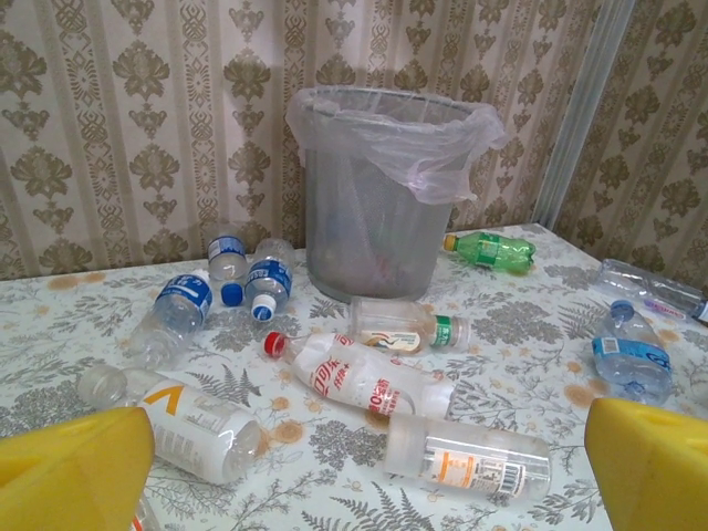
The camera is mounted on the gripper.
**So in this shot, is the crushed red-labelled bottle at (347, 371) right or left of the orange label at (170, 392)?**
right

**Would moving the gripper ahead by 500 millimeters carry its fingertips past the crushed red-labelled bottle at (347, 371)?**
yes

